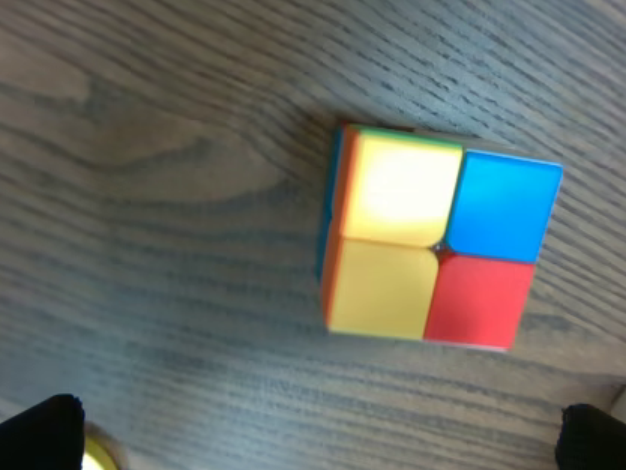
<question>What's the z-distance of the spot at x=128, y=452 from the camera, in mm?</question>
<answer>about 189 mm</answer>
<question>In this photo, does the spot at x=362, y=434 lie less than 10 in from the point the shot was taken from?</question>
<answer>yes</answer>
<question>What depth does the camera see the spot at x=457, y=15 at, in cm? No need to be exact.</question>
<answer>about 15 cm</answer>
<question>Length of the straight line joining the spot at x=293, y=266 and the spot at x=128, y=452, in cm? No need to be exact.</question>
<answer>about 10 cm</answer>
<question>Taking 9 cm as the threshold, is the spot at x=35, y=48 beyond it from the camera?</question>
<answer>yes</answer>
